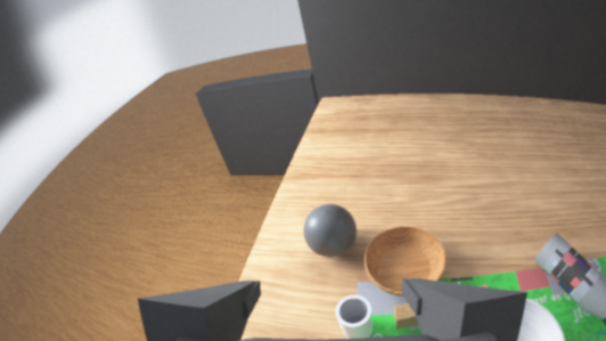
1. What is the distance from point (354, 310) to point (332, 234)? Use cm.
8.9 centimetres
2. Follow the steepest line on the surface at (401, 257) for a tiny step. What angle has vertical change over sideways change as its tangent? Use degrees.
0 deg
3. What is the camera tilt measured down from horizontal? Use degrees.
37 deg
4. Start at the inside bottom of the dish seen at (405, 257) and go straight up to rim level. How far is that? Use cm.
2.4 centimetres
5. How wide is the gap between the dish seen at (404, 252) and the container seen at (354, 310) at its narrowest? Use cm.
2.9 centimetres
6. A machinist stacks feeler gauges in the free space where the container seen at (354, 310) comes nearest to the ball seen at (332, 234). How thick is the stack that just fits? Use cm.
7.1 centimetres
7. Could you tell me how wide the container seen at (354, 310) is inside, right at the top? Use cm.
2.7 centimetres
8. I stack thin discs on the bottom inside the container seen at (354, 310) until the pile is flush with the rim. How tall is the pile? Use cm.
4.5 centimetres
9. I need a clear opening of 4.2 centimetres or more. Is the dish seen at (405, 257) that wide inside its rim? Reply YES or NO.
YES
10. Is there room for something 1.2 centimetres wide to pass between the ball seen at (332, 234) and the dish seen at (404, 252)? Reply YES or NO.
YES
